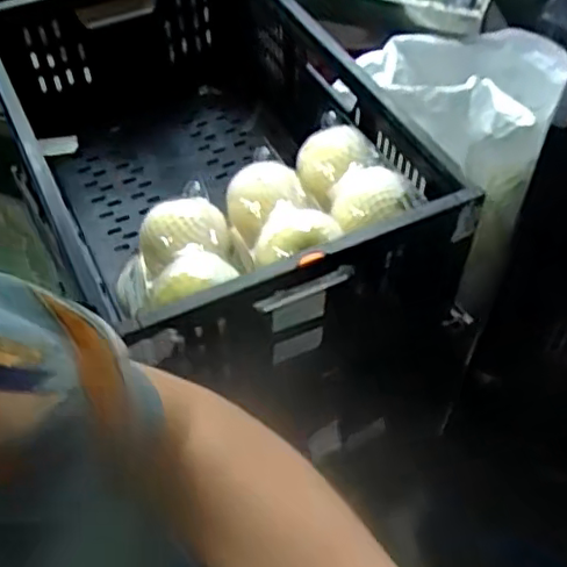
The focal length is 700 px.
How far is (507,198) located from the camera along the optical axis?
4.242 feet

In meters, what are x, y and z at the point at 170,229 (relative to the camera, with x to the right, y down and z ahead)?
(-0.117, -0.056, 0.722)

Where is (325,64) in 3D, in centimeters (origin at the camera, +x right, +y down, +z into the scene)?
(5.8, -29.9, 94.8)

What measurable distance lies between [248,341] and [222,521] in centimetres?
37.5

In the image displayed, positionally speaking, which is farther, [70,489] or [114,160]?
[114,160]

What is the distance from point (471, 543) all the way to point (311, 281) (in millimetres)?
742

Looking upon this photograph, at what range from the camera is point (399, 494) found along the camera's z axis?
3.785 feet

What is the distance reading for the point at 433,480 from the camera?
112.7 cm

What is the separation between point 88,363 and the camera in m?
0.30

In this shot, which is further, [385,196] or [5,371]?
[385,196]

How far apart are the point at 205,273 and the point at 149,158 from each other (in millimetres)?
393

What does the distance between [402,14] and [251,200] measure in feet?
2.13

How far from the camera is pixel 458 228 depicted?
71.4cm

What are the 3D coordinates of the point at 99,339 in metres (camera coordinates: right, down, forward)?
(-0.079, 0.024, 0.301)

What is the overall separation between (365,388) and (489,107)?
555mm

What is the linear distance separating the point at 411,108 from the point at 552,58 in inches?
13.44

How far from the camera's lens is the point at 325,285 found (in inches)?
27.05

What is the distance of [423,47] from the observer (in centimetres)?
122.1

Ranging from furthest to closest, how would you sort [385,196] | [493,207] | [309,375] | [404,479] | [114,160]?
[493,207], [404,479], [114,160], [309,375], [385,196]

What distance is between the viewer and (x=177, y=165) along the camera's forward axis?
0.99 meters

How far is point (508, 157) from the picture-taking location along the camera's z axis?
118.2 centimetres

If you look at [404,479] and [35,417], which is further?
[404,479]

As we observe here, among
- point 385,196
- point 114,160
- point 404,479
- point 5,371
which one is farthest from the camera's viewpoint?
point 404,479
